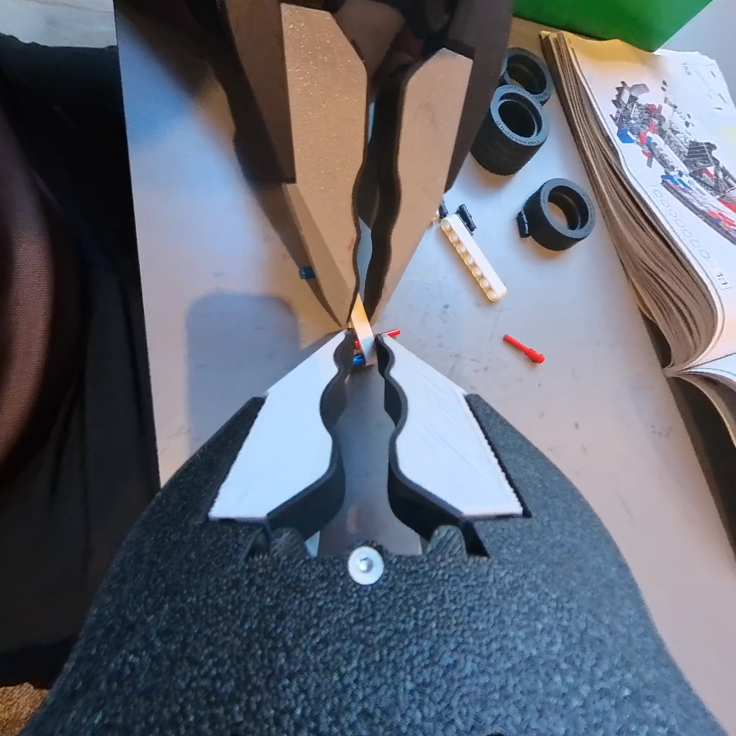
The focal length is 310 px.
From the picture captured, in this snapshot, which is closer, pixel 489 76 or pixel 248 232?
pixel 489 76

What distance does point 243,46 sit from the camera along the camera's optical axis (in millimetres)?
81

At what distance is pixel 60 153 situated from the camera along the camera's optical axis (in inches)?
8.94

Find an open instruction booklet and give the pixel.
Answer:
(657, 179)

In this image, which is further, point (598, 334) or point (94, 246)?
point (94, 246)

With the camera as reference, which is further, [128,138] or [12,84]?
[12,84]

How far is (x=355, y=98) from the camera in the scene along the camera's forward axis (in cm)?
9.7

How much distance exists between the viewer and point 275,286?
0.492 feet

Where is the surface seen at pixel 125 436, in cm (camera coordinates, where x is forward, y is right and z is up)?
(19.5, -15.3, -4.3)

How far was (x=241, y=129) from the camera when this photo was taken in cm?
15.9

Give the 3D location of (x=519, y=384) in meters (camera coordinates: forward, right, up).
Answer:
(0.175, 0.086, -0.009)

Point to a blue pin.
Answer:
(358,359)

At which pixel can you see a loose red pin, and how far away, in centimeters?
(523, 349), 17.6 centimeters

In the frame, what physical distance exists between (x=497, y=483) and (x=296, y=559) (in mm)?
45

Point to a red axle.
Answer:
[390,332]

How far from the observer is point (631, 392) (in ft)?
0.64

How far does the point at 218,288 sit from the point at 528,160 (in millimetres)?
202

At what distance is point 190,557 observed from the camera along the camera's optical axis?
5.6cm

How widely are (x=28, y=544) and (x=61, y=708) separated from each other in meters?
0.21

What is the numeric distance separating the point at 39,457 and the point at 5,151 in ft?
0.55

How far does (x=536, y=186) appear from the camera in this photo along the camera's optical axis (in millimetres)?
206
